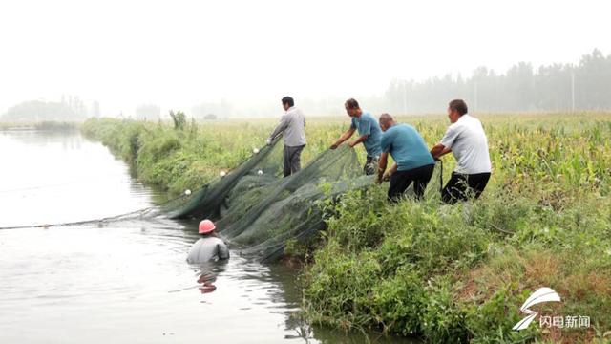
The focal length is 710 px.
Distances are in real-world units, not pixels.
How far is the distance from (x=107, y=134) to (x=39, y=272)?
4355 cm

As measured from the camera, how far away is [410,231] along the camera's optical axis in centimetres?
792

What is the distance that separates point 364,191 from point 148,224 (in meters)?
5.22

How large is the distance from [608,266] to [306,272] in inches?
148

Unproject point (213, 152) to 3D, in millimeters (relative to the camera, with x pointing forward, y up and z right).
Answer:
(21016, 581, -2734)

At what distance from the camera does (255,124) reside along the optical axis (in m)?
50.1

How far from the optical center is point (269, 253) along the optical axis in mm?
9945

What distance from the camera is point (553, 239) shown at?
7.06 meters

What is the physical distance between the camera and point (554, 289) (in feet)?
20.2

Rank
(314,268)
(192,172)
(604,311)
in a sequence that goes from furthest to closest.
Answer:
1. (192,172)
2. (314,268)
3. (604,311)

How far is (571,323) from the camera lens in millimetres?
5742

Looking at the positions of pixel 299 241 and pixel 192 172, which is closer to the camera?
pixel 299 241

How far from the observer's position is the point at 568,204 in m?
8.60

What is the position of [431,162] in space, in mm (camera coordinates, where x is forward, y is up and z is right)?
(9016, 115, 1611)

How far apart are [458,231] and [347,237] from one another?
170 centimetres

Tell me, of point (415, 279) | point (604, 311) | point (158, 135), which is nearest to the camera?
point (604, 311)

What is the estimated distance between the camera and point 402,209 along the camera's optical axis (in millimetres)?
8531

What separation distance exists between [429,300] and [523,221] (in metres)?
1.69

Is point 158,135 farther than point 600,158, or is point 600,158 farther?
point 158,135

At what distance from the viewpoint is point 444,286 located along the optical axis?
6.82 metres

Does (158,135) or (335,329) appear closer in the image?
(335,329)

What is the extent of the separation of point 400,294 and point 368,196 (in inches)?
93.0

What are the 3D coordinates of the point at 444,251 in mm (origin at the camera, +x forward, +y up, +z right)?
(7387, -832, 1449)
